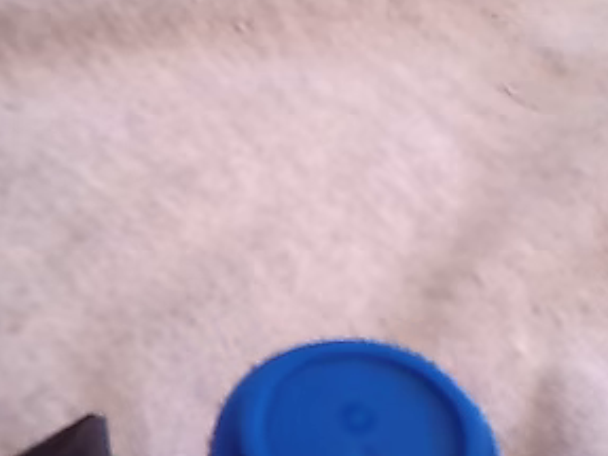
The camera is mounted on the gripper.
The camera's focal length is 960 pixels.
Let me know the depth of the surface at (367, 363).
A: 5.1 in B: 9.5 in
A
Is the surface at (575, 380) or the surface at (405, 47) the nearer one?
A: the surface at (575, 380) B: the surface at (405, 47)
A
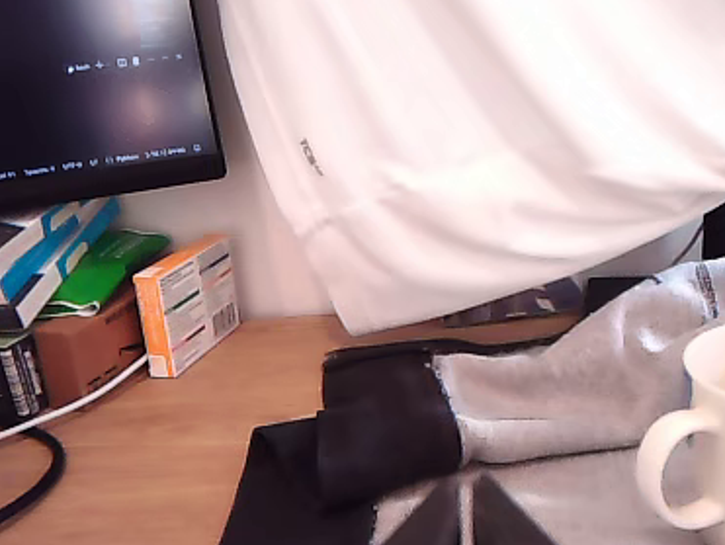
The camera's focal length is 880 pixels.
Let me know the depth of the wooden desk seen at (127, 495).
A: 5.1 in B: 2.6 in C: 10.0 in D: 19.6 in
D
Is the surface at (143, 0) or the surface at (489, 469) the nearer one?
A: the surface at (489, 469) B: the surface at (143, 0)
A
